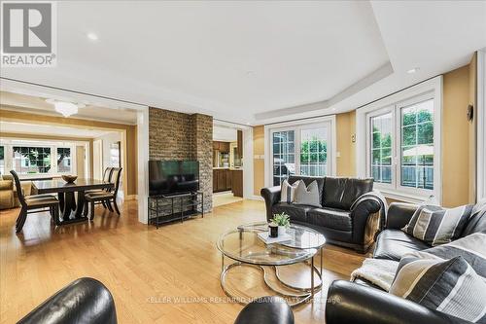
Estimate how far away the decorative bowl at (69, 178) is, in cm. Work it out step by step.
Edges: (62, 177), (77, 177)
Real span ≈ 30.1 cm
Span in pixels = 77 - 62 = 15 px
Focal length ≈ 210 px
Distance = focal length * real span / span in pixels = 210 * 30.1 / 15 = 421.4 cm
